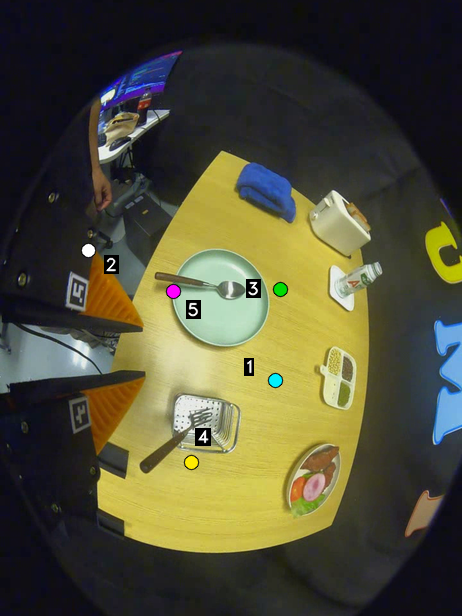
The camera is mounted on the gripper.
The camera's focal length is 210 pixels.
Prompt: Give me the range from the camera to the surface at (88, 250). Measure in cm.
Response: 7.0

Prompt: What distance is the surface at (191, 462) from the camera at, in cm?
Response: 29.8

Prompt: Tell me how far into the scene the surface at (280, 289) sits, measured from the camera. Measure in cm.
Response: 50.2

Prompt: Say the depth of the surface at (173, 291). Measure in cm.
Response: 37.8

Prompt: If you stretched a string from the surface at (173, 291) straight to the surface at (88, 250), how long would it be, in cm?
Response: 31.3

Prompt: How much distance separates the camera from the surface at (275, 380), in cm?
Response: 41.8

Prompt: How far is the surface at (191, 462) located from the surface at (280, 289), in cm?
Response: 43.8

